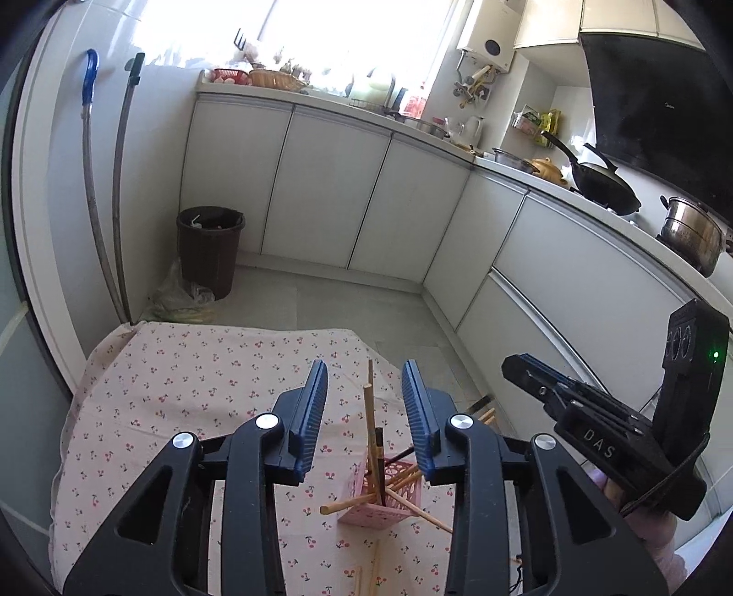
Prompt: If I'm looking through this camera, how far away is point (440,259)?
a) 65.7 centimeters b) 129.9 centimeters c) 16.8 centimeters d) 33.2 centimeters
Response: b

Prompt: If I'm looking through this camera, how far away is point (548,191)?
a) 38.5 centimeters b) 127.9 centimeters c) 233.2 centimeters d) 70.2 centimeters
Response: d

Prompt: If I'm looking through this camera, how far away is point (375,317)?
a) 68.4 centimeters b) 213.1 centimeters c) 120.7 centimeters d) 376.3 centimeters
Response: c

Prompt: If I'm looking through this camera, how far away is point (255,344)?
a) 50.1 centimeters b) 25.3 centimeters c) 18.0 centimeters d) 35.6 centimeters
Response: a

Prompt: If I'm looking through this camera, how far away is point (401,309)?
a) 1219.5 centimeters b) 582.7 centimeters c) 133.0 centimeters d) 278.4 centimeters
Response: c

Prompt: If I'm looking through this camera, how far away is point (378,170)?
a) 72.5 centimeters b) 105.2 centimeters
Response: b

